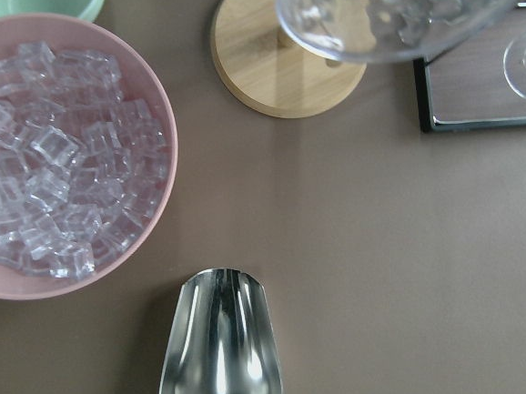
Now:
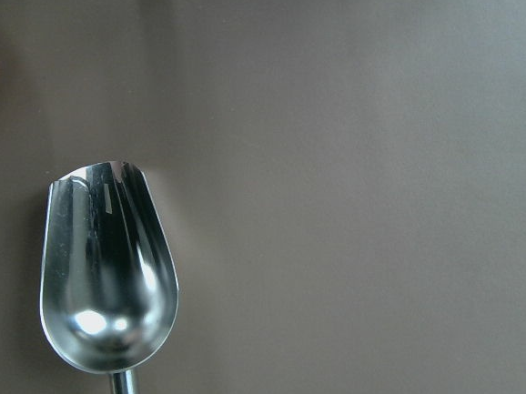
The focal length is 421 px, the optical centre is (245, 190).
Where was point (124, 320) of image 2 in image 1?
out of view
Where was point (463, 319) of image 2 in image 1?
out of view
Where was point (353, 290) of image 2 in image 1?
out of view
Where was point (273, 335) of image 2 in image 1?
out of view
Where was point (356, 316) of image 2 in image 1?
out of view
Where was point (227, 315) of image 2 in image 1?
out of view
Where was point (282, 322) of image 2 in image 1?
out of view
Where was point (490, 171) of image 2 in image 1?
out of view
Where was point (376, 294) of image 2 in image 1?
out of view
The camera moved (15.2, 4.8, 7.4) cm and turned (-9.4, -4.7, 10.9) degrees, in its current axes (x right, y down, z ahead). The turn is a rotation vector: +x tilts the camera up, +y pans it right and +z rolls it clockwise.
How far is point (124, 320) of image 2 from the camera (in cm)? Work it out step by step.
Match in image 1: out of view, so can't triangulate
Estimated depth ≈ 31.2 cm
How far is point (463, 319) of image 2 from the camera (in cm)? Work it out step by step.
Match in image 1: out of view, so can't triangulate
Estimated depth ≈ 32.8 cm
